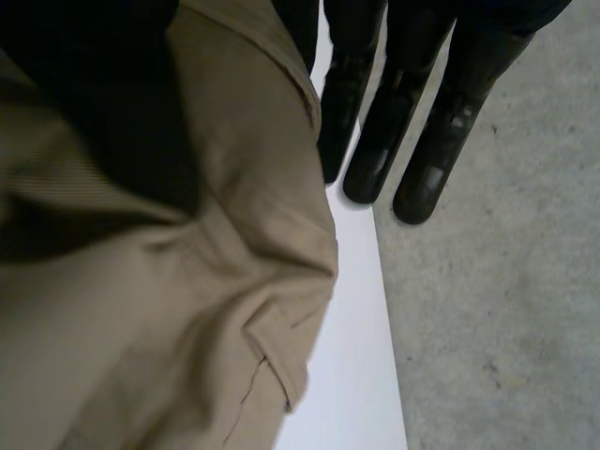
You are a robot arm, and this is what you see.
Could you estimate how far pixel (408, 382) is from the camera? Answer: 44.4 cm
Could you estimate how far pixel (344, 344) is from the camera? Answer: 35.9 cm
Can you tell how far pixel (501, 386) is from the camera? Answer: 40.0 cm
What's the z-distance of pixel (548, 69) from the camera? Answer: 43.6 cm
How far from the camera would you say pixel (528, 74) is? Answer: 44.6 cm
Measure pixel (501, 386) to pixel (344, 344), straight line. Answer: 19.1 cm
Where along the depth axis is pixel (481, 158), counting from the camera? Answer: 45.4 cm
